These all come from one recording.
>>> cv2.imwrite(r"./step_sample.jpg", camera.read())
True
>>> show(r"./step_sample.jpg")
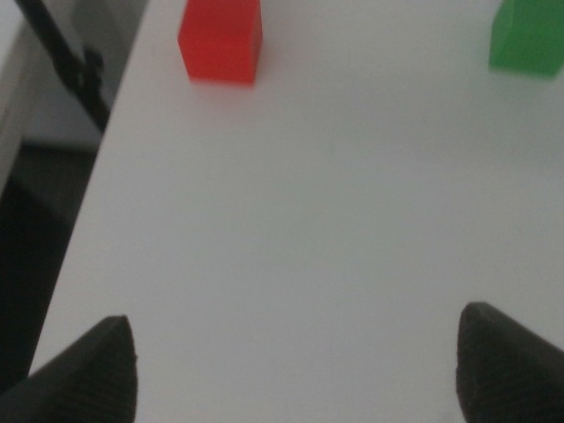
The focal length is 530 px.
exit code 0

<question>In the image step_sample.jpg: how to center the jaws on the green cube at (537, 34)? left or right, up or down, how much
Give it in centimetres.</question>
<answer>Jog 17.8 cm right and 5.4 cm up.</answer>
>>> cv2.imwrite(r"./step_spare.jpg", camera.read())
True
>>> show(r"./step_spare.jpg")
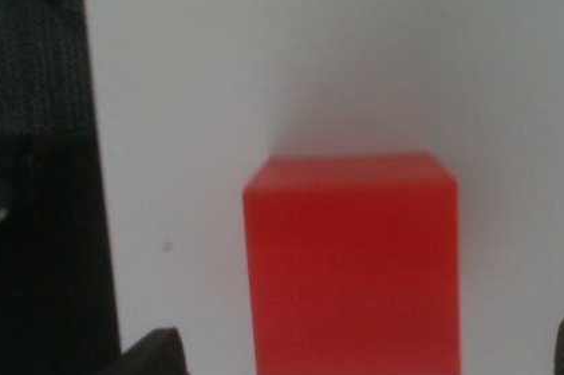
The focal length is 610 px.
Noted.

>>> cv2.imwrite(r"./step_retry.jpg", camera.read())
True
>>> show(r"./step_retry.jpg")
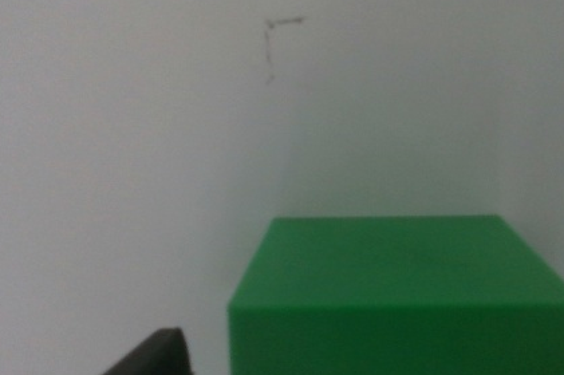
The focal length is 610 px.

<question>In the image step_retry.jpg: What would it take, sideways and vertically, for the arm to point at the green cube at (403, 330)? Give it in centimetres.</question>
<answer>0.4 cm right and 1.9 cm up in the gripper's frame.</answer>
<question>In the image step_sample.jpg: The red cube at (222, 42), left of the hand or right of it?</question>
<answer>Going by the photo, left.</answer>
